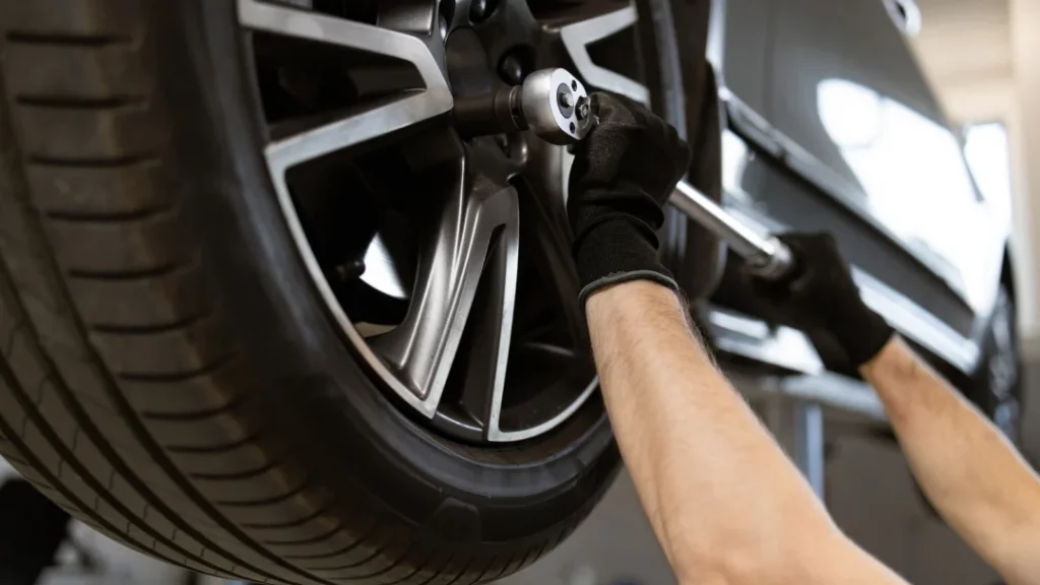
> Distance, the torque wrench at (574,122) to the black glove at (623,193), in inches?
About 2.3 inches, straight-line.
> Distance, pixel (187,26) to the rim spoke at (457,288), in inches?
About 10.6 inches, straight-line.
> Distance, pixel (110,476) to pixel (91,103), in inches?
About 8.9 inches, straight-line.
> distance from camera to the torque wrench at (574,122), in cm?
That's 95.5 centimetres.
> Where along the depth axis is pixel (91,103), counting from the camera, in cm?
Estimated at 72.3 centimetres.
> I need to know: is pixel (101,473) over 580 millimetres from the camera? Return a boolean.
True
